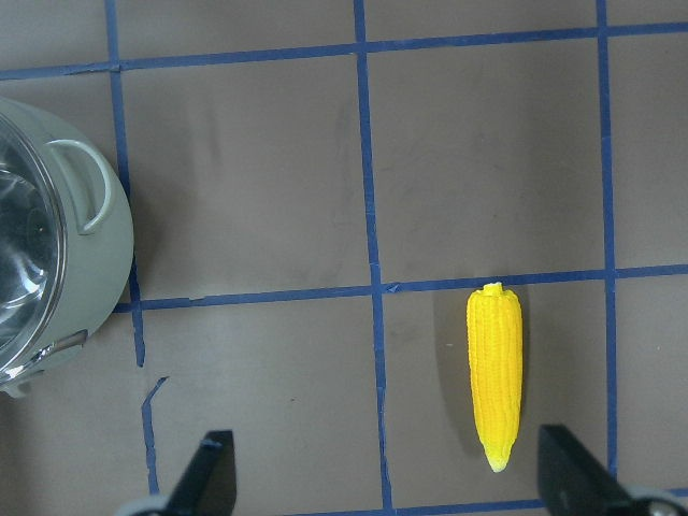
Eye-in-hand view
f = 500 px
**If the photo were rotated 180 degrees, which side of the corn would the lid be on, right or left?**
right

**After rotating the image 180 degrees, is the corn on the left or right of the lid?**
left

